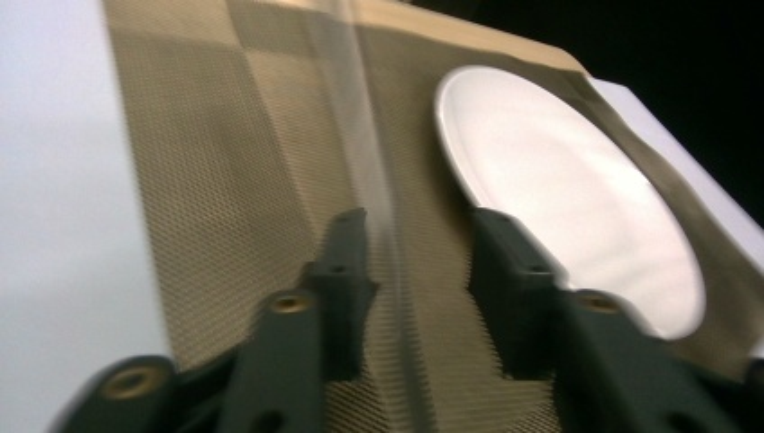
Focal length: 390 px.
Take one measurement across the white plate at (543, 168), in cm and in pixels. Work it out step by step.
Real span ≈ 19.9 cm
Opposite edges: (442, 84), (703, 312)
Span in pixels = sqrt((703 - 442)^2 + (312 - 84)^2) = 347 px
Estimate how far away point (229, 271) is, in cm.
12.8
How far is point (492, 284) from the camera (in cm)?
8.8
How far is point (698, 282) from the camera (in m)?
0.240
